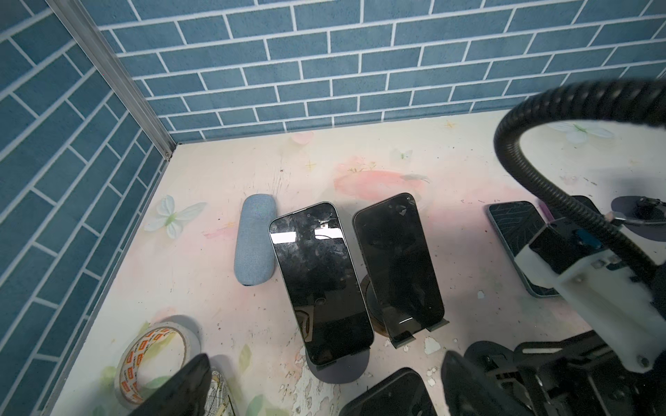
For someone standing opposite the camera and facing it, is the tape roll to their left or right of the dark phone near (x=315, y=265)? Right
After a quarter turn to the left, which edge would the tape roll be closer to, the top or bottom? Bottom
If you spun the picture half a turn, which of the tape roll or the dark phone would sit lower in the frame? The dark phone
